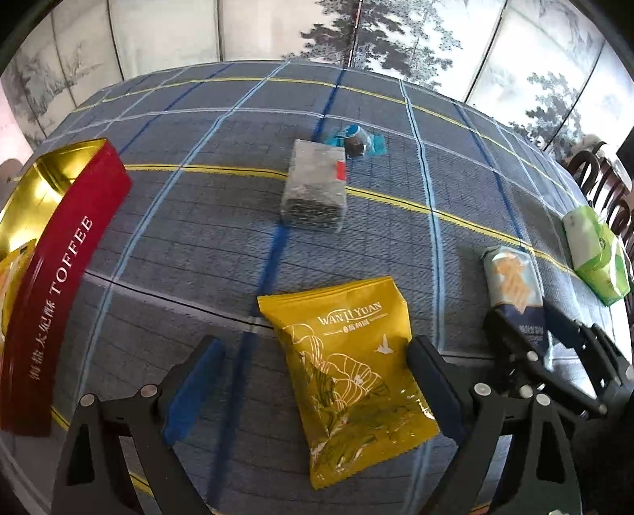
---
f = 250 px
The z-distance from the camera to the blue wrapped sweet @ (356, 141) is 17cm.
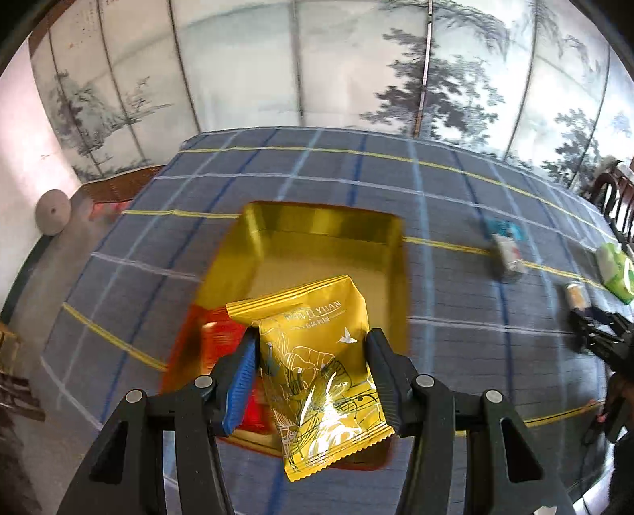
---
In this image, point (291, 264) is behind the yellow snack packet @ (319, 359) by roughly 17cm.
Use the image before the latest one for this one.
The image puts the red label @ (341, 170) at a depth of 15cm.
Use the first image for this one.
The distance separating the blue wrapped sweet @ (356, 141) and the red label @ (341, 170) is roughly 5cm.
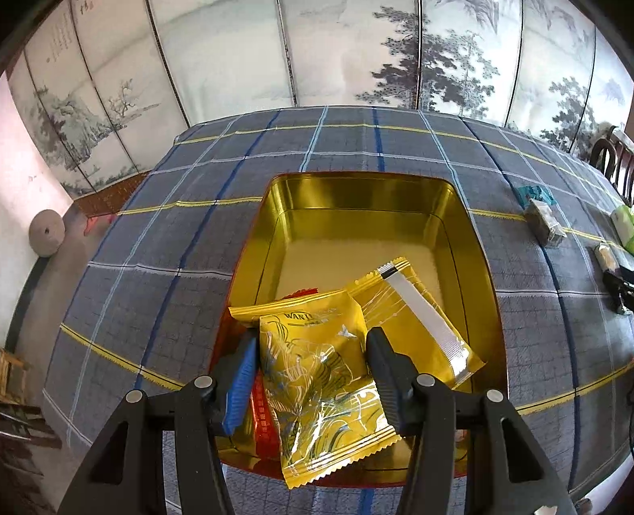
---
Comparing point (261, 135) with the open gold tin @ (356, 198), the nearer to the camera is the open gold tin @ (356, 198).
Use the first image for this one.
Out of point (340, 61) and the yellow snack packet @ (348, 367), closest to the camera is the yellow snack packet @ (348, 367).
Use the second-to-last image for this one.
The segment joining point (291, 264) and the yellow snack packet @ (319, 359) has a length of 18cm.
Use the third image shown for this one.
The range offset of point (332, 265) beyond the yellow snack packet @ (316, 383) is 12cm.
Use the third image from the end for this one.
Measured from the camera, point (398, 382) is 10cm away.
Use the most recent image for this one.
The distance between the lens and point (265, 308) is 11cm.
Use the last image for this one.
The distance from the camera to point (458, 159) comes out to 32cm.
